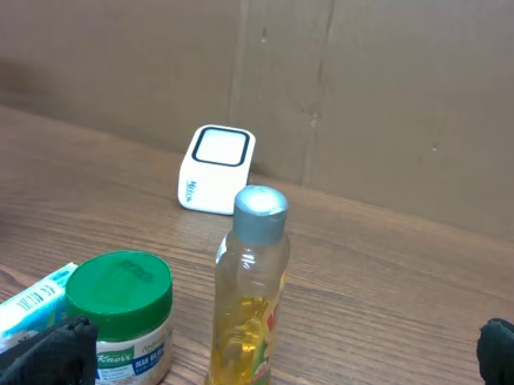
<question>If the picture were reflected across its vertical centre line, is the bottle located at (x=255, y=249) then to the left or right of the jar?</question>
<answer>Left</answer>
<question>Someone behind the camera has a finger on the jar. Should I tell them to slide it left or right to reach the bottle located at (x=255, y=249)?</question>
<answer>Right</answer>
